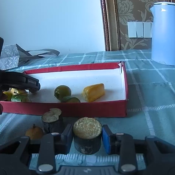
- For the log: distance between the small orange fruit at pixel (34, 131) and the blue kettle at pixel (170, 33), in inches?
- ~19.5 inches
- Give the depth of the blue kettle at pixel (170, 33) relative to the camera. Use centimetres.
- ~40.5 centimetres
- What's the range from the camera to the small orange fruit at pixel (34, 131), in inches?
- ~7.5 inches
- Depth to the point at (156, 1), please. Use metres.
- ~0.601 metres
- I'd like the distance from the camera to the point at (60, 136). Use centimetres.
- ~9.5 centimetres
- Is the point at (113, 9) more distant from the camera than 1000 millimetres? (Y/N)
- N
